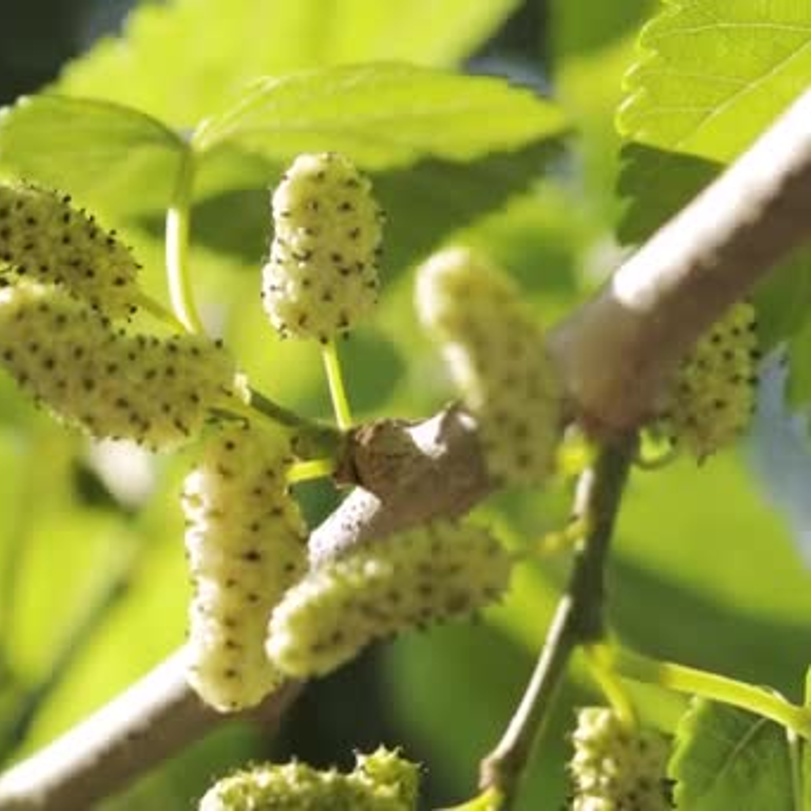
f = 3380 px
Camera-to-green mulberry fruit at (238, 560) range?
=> 0.307 metres.
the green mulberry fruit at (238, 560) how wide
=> 0.011 metres.
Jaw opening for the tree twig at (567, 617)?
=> 0.004 metres.
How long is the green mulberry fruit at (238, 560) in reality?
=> 0.026 metres.
